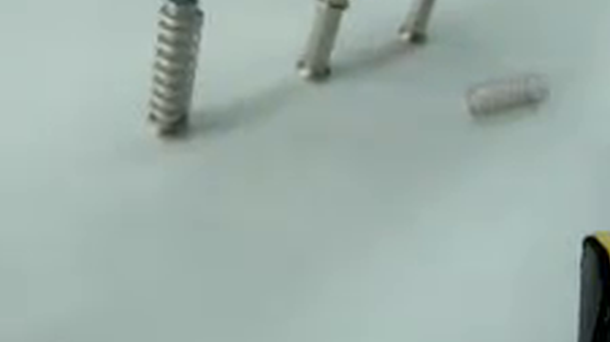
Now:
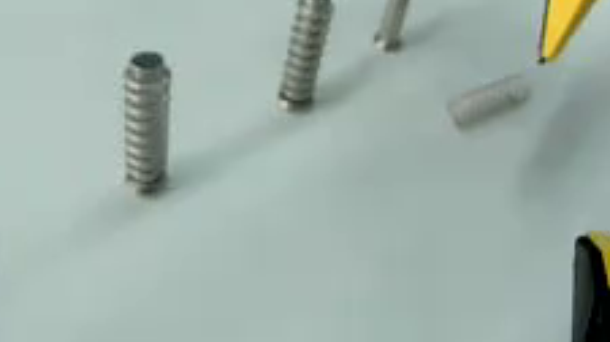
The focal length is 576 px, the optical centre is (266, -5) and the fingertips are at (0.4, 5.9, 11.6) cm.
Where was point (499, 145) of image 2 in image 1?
[513, 138]
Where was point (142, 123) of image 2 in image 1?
[171, 61]
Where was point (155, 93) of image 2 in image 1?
[187, 32]
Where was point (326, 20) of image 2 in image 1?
out of view
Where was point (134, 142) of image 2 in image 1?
[161, 80]
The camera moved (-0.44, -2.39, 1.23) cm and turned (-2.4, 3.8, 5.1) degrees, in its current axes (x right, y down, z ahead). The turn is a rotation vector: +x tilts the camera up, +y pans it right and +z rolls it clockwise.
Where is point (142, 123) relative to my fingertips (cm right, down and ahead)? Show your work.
Same point in image 1: (171, 61)
Lens distortion: small
Corrected for the turn = (171, 61) rotated by (2.4, -3.8, -5.1) degrees = (137, 47)
Shift in y = 47 − 123 = -76 px
Pixels from centre = 47 − (-5) = 52 px
Depth = (focal length × move down − pixels from centre × move ahead) ÷ shift = (576 × (-2.39) − 52 × 1.23) ÷ (-76) = (-1376.64 − 63.96) ÷ (-76) = -1440.6 ÷ (-76) = 19.0 cm
Right of the camera ≈ -4.2 cm
Down from the camera ≈ 4.4 cm
From the fingertips = (right, down, depth) − fingertips = (-4.2, 4.4, 19.0) − (0.4, 5.9, 11.6) = (-4.6, -1.5, 7.4) cm
Is that point where the fingertips would close? no
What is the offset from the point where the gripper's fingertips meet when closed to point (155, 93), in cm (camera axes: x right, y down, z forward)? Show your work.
Same point in image 1: (187, 32)
Lens distortion: small
Corrected for the turn = (187, 32) rotated by (2.4, -3.8, -5.1) degrees = (150, 17)
Shift in y = 17 − 93 = -76 px
Pixels from centre = 17 − (-5) = 22 px
Depth = (focal length × move down − pixels from centre × move ahead) ÷ shift = (576 × (-2.39) − 22 × 1.23) ÷ (-76) = (-1376.64 − 27.06) ÷ (-76) = -1403.7 ÷ (-76) = 18.5 cm
Right of the camera ≈ -3.7 cm
Down from the camera ≈ 3.3 cm
From the fingertips = (right, down, depth) − fingertips = (-3.7, 3.3, 18.5) − (0.4, 5.9, 11.6) = (-4.1, -2.6, 6.9) cm
Is that point where the fingertips would close? no
